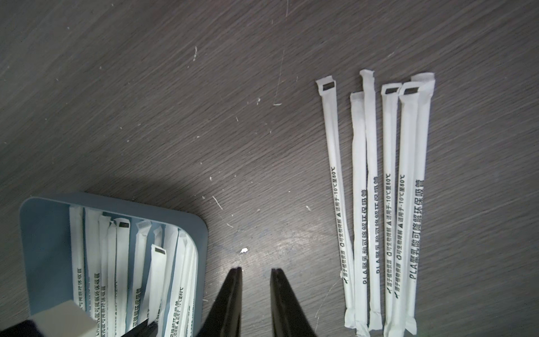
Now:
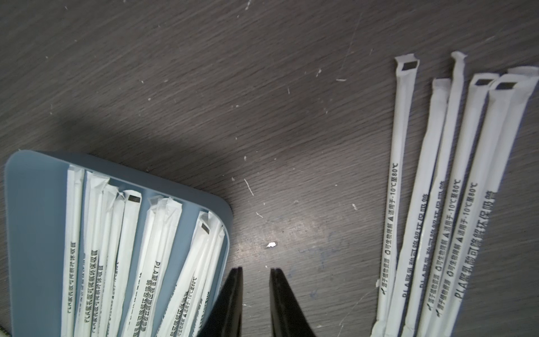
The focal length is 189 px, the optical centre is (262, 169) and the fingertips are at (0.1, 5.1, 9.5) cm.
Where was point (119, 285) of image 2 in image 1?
[120, 302]
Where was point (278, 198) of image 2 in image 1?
[243, 209]
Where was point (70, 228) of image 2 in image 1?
[75, 257]
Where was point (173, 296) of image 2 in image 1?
[165, 307]
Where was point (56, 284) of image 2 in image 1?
[69, 307]
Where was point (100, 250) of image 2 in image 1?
[101, 273]
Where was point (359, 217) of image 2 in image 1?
[314, 217]
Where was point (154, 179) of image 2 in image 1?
[139, 206]
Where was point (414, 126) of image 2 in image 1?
[344, 134]
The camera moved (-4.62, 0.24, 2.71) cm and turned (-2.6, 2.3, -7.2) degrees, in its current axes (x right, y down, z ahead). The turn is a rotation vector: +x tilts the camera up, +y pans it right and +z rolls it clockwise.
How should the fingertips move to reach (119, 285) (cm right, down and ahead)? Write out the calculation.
Match in image 1: (120, 302)
Lens distortion: small
Without the rotation = (120, 302) rotated by (2.6, -2.3, 7.2) degrees = (97, 275)
Parallax in x = 97 - 119 = -22 px
Pixels from centre = 97 - 262 = -165 px
Depth = (focal length × move right - pixels from centre × move ahead) / parallax = (189 × (-4.62) - (-165) × 2.71) / (-22) = (-873.18 - (-447.15)) / (-22) = -426.03 / (-22) = 19.4 cm
Right of the camera ≈ -14.7 cm
Down from the camera ≈ 11.2 cm
From the fingertips = (right, down, depth) - fingertips = (-14.7, 11.2, 19.4) - (0.1, 5.1, 9.5) = (-14.8, 6.1, 9.9) cm
Between the fingers? no
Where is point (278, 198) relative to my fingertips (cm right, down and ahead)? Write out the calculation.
Match in image 1: (243, 209)
Lens distortion: small
Without the rotation = (243, 209) rotated by (2.6, -2.3, 7.2) degrees = (231, 197)
Parallax in x = 231 - 278 = -47 px
Pixels from centre = 231 - 262 = -31 px
Depth = (focal length × move right - pixels from centre × move ahead) / parallax = (189 × (-4.62) - (-31) × 2.71) / (-47) = (-873.18 - (-84.01)) / (-47) = -789.17 / (-47) = 16.8 cm
Right of the camera ≈ 1.4 cm
Down from the camera ≈ 2.4 cm
From the fingertips = (right, down, depth) - fingertips = (1.4, 2.4, 16.8) - (0.1, 5.1, 9.5) = (1.3, -2.7, 7.3) cm
Between the fingers? no
